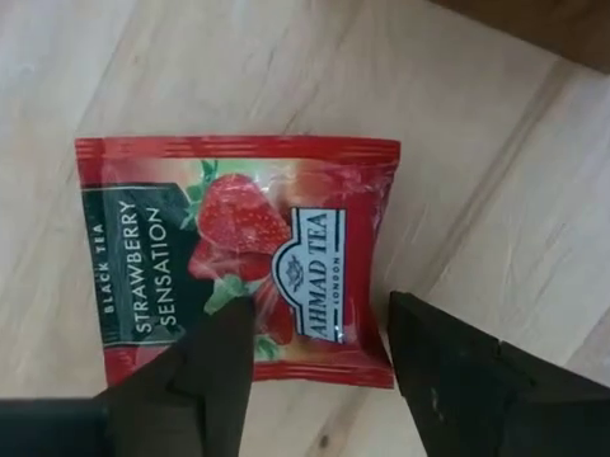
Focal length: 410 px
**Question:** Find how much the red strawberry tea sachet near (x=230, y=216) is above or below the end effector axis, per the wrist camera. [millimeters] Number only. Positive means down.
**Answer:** -28

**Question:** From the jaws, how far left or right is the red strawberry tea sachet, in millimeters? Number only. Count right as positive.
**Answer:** -21

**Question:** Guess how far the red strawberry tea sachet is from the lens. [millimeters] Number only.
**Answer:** 91

